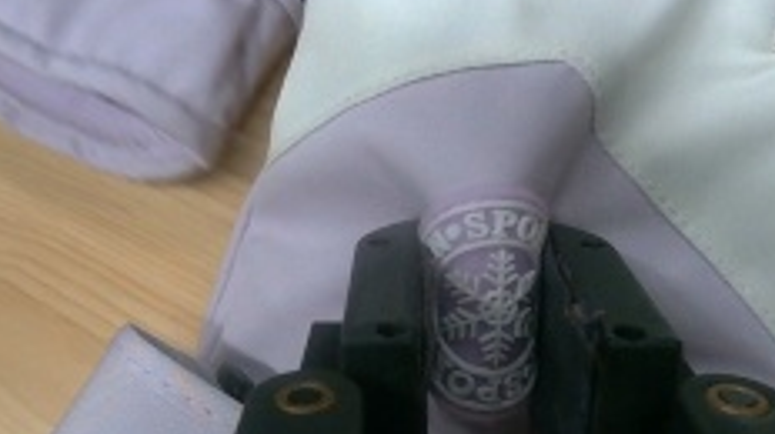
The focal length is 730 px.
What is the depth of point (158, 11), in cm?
17.5
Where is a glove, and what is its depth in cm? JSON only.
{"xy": [98, 8], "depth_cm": 17.5}
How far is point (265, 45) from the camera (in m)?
0.186
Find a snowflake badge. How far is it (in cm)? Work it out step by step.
Location: (482, 238)
Endpoints: (484, 201), (484, 408)
Apparent span = 408 − 201 = 207 px
Physical span ≈ 2.7 cm
Distance = focal length × physical span / apparent span = 730 × 2.7 / 207 = 9.5 cm
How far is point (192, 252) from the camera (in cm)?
18.5
